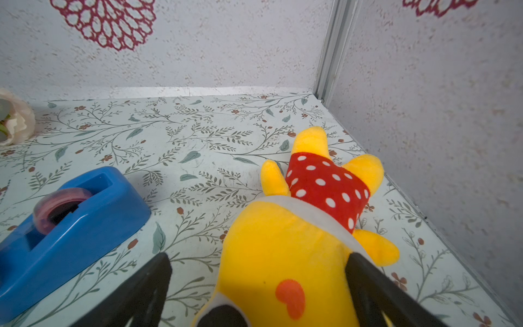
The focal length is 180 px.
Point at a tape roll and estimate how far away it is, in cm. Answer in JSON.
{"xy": [60, 202], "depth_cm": 14.8}
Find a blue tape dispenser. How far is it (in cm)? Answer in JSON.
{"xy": [97, 210], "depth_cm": 15.3}
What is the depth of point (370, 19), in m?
0.349
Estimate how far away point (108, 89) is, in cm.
41.3
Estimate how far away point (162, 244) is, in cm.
18.3
